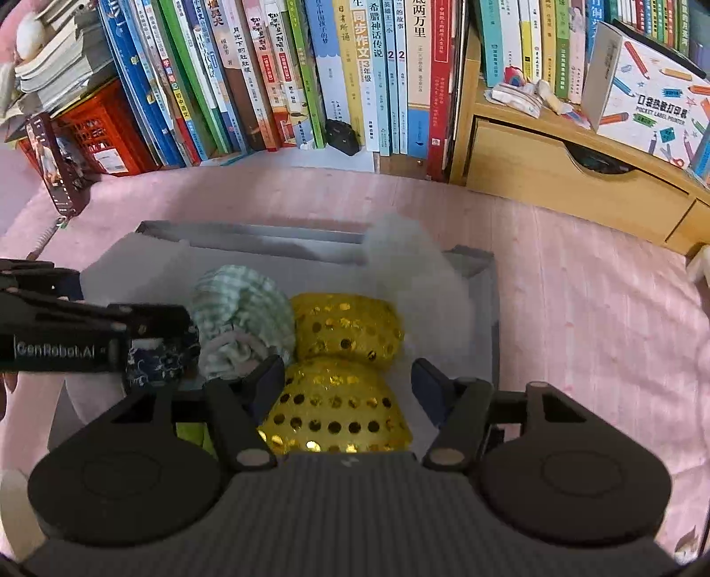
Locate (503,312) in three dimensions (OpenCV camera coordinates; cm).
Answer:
(10.8, 2.0, 21.8)

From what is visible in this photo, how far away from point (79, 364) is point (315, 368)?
0.112 m

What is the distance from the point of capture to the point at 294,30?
9.11 inches

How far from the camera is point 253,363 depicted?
0.555 feet

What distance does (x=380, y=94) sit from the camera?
277 millimetres

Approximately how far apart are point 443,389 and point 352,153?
0.294 m

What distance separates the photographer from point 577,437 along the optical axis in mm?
53

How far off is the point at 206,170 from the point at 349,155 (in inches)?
6.47

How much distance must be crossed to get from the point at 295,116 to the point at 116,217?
0.241 meters

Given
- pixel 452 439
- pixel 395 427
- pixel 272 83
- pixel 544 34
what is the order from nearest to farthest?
pixel 452 439
pixel 395 427
pixel 544 34
pixel 272 83

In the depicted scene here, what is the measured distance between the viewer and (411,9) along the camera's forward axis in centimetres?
19.2

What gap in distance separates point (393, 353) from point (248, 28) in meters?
0.305

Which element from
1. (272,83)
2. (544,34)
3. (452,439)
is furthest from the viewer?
(272,83)

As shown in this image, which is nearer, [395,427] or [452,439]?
[452,439]

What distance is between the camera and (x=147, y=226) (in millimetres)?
259

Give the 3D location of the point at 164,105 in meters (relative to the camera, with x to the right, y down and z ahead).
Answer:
(-0.206, -0.197, 0.284)

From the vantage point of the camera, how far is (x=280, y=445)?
13.8 cm

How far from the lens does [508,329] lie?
211mm

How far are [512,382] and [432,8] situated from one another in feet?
0.888

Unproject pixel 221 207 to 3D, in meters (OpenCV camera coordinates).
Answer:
(-0.127, -0.074, 0.301)

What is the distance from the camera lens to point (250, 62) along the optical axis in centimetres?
25.8

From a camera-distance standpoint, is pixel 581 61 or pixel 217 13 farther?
pixel 217 13

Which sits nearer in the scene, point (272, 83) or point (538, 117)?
point (538, 117)
